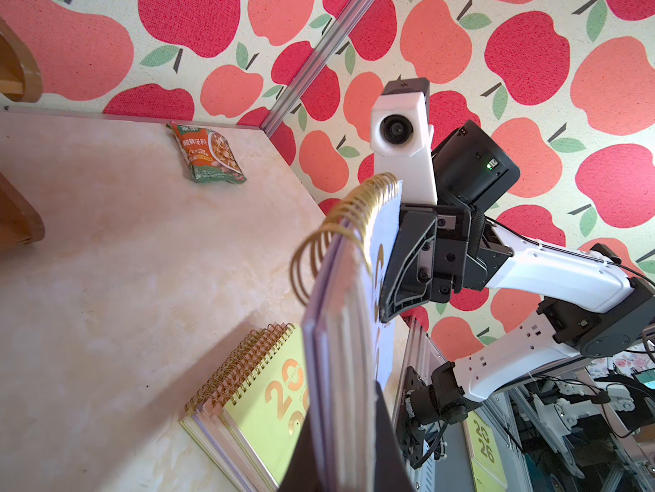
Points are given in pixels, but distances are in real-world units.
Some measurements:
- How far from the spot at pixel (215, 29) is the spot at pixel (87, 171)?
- 32.5 cm.
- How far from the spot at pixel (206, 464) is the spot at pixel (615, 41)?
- 96.2 cm.
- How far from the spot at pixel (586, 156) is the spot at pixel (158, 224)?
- 86.9 cm.
